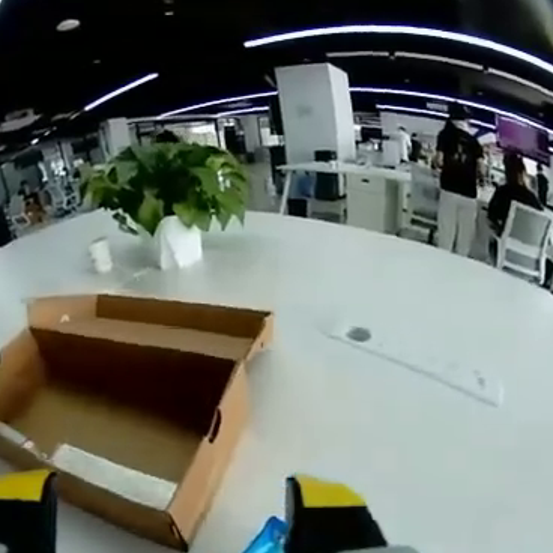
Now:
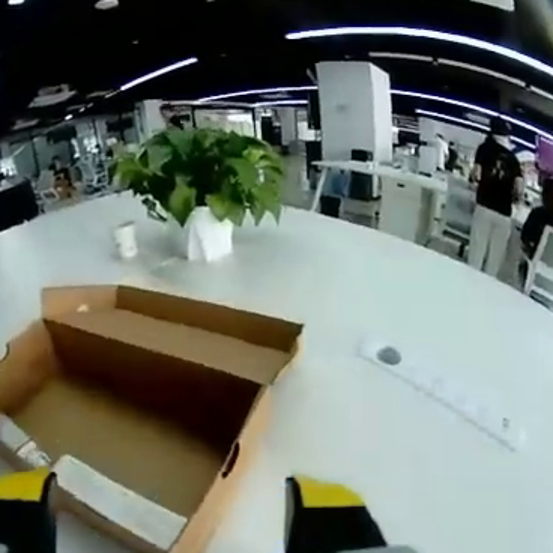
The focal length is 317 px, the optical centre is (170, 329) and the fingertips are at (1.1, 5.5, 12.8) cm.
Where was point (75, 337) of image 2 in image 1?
[61, 341]
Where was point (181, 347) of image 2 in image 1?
[158, 340]
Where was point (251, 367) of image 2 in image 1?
[224, 351]
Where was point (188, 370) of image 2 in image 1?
[166, 357]
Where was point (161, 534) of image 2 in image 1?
[156, 497]
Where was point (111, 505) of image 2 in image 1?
[108, 479]
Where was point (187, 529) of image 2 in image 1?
[179, 491]
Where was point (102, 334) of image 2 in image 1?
[86, 335]
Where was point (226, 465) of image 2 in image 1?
[211, 432]
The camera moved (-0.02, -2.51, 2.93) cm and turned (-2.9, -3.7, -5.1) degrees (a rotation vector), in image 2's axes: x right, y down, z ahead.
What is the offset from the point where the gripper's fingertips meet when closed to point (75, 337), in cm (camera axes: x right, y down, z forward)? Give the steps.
In image 1: (61, 341)
Lens distortion: small
With the camera's turn undone = (61, 341) rotated by (2.9, 3.7, 5.1) degrees = (83, 316)
Shift in y = 316 - 337 = -21 px
Pixels from centre = 316 - 329 = -13 px
Depth = (focal length × move down - pixels from centre × move ahead) / shift = (317 × (-2.51) - (-13) × 2.93) / (-21) = (-795.67 - (-38.09)) / (-21) = -757.58 / (-21) = 36.1 cm
Right of the camera ≈ -11.1 cm
Down from the camera ≈ 0.9 cm
Offset = (right, down, depth) - fingertips = (-11.1, 0.9, 36.1) - (1.1, 5.5, 12.8) = (-12.2, -4.6, 23.3) cm
Between the fingers? no
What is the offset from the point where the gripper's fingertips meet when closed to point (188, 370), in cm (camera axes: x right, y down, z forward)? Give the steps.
In image 1: (166, 357)
Lens distortion: small
With the camera's turn undone = (166, 357) rotated by (2.9, 3.7, 5.1) degrees = (185, 341)
Shift in y = 341 - 370 = -29 px
Pixels from centre = 341 - 329 = 12 px
Depth = (focal length × move down - pixels from centre × move ahead) / shift = (317 × (-2.51) - 12 × 2.93) / (-29) = (-795.67 - 35.16) / (-29) = -830.83 / (-29) = 28.6 cm
Right of the camera = (x - centre x) × depth / focal length = (188 - 170) × 28.6 / 317 = 1.6 cm
Down from the camera = (y - centre y) × depth / focal length = (370 - 329) × 28.6 / 317 = 3.7 cm
Offset = (right, down, depth) - fingertips = (1.6, 3.7, 28.6) - (1.1, 5.5, 12.8) = (0.5, -1.8, 15.8) cm
Between the fingers? no
